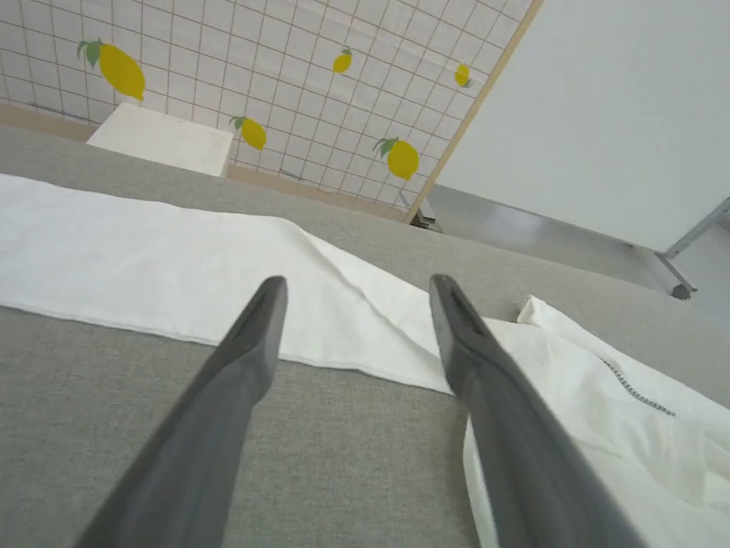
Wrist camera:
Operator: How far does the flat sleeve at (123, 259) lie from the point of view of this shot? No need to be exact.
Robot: Roughly 22 cm.
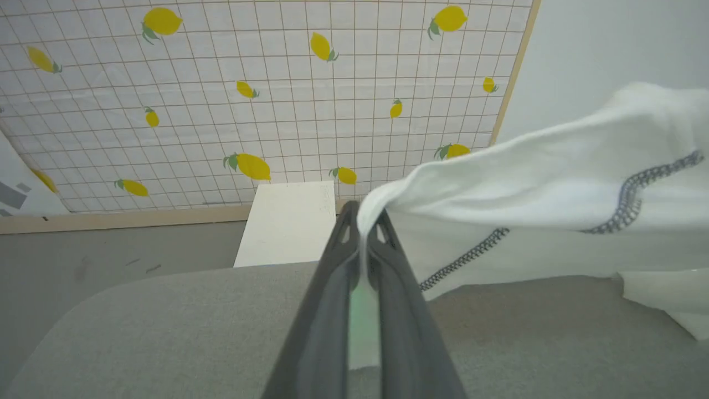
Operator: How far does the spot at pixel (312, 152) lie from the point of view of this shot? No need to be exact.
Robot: Roughly 74 cm.
